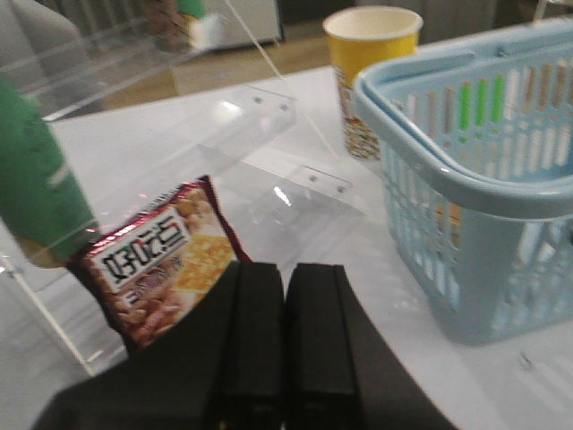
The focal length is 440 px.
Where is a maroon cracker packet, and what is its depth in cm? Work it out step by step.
Location: (148, 272)
Edge pixels: (101, 306), (225, 221)
Size in pixels = sqrt((225 - 101)^2 + (306 - 221)^2) = 150 px
Physical size ≈ 13.1 cm
Distance from the camera = focal length * physical size / size in pixels = 440 * 13.1 / 150 = 38.4 cm
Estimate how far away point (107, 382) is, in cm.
6.8
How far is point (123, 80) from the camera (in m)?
0.446
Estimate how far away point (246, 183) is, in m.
0.628
